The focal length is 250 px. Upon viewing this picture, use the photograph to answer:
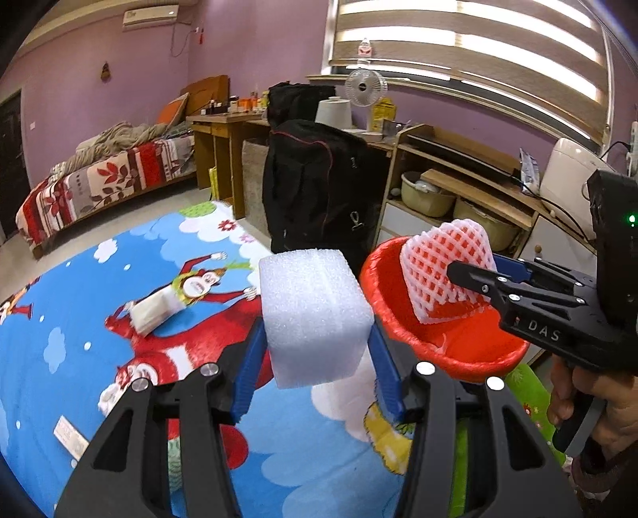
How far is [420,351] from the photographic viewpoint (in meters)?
0.211

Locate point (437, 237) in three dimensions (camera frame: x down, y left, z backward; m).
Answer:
(-0.019, -0.093, -0.175)

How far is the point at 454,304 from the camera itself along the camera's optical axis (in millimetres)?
173

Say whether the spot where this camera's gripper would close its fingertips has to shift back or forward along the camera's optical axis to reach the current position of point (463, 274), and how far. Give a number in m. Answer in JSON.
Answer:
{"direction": "forward", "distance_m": 0.027}

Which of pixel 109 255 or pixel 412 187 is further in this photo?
pixel 412 187

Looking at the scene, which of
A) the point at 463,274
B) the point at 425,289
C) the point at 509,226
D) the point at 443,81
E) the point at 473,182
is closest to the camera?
the point at 463,274

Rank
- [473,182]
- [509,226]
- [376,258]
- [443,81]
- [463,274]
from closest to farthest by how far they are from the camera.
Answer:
[463,274] → [376,258] → [509,226] → [473,182] → [443,81]

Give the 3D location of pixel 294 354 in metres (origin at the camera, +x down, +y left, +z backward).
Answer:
(0.044, 0.011, -0.110)

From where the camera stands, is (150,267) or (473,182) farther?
(473,182)

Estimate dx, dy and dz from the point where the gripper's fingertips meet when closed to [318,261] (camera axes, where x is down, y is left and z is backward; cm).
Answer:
(-3.5, -0.1, -0.7)

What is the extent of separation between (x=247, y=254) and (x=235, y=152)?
48.88 inches

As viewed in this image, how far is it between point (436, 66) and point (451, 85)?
0.113m

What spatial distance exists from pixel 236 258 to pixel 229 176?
1.498 meters

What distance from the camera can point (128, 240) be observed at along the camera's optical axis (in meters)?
0.379

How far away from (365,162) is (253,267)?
2.004 feet

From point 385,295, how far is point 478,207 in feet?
1.496

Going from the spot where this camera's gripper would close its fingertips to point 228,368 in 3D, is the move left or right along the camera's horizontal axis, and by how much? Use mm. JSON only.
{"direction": "left", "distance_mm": 30}

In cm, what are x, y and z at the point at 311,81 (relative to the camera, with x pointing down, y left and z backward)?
(-106.0, 3.6, -116.0)

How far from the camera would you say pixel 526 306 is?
0.090 m

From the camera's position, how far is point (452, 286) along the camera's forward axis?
0.172 meters

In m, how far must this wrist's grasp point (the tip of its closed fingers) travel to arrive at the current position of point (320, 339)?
0.022

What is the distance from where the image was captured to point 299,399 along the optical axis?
0.204 metres

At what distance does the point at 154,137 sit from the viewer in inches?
77.52

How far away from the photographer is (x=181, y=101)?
216.6 centimetres

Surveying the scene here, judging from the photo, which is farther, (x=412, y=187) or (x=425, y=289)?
(x=412, y=187)

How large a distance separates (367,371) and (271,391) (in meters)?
0.099

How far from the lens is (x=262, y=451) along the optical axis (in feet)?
0.522
